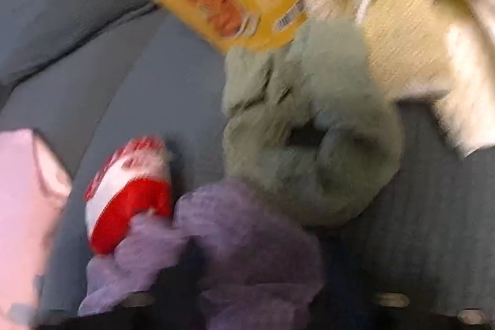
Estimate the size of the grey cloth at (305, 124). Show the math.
Real size ≈ 7.8 cm
Edge pixels: (279, 49), (340, 225)
Size in pixels = sqrt((340 - 279)^2 + (225 - 49)^2) = 186 px
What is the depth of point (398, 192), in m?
0.117
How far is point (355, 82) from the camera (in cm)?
10.6
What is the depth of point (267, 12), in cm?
17.1
